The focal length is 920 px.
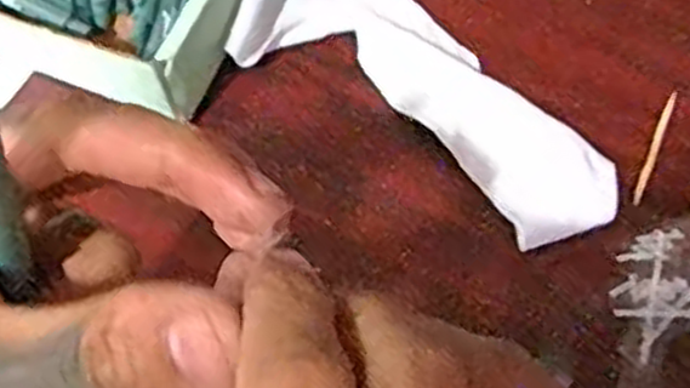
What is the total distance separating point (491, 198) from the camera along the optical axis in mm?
392

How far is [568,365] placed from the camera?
37.4 cm

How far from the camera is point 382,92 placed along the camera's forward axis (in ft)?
1.357

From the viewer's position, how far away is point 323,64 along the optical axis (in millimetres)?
420

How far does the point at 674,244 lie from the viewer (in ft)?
1.273

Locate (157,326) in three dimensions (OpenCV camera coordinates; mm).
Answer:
(-36, 25, 176)

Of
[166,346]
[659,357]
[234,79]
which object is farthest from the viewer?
[234,79]

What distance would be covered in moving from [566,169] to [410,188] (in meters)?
0.067

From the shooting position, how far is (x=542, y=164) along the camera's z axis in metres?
0.394

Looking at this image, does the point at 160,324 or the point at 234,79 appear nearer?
the point at 160,324

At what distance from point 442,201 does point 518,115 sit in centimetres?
5.2

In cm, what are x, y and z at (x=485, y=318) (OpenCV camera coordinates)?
(5.8, 5.1, 38.2)

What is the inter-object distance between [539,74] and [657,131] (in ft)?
0.192

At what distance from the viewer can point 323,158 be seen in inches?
15.85

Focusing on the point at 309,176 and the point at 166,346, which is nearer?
the point at 166,346

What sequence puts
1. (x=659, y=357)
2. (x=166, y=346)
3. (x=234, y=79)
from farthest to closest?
(x=234, y=79) > (x=659, y=357) > (x=166, y=346)

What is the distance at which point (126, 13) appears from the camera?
1.382ft

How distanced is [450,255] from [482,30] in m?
0.115

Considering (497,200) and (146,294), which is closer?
(146,294)

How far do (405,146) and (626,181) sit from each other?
96 mm

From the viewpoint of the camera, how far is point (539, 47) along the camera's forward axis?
1.416 feet

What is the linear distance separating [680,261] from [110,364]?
0.278 meters

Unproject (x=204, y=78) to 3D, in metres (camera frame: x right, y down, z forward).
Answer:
(-0.063, -0.051, 0.407)
